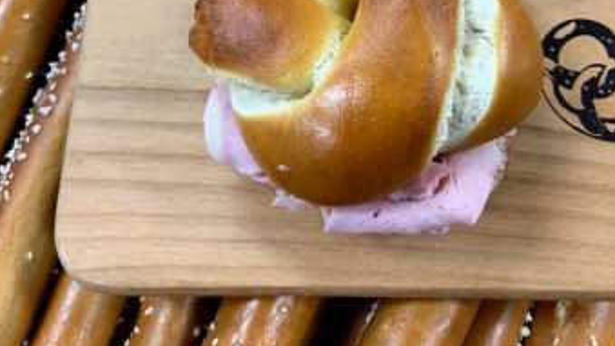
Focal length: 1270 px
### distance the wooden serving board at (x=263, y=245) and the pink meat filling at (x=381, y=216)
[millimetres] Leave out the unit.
42

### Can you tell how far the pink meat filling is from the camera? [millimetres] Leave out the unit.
418

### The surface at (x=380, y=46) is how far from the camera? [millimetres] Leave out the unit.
391

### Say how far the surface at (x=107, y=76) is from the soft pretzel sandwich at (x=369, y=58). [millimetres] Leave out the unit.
116

